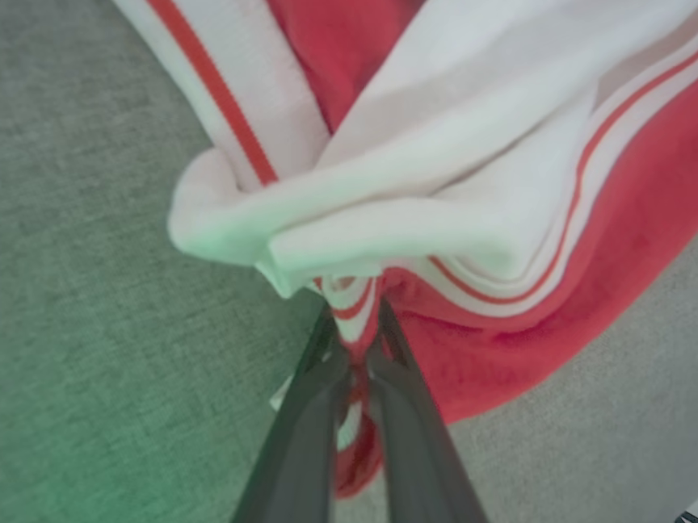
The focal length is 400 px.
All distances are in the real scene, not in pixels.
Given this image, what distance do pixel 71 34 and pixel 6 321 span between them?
0.055m

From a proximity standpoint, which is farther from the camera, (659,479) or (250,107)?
(659,479)

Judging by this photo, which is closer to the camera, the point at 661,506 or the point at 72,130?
the point at 72,130

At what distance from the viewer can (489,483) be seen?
123 millimetres

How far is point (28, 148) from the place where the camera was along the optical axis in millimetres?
71

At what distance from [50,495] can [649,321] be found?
17.2 centimetres

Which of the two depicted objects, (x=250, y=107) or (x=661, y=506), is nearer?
(x=250, y=107)

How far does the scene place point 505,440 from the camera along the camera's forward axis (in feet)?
0.395

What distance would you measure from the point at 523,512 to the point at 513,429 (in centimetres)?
3.7

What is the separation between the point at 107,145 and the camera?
7.4 centimetres

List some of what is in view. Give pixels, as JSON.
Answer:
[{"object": "folded white sleeve", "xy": [462, 124]}]

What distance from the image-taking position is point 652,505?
0.553 ft

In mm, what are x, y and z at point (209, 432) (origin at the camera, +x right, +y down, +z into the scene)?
(-31, 38, 91)

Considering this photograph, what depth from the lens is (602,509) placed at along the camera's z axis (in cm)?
15.3

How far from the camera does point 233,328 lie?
0.087 meters

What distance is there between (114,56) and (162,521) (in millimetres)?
100

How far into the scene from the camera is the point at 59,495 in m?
0.085

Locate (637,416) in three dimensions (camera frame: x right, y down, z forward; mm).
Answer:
(105, 57, 142)
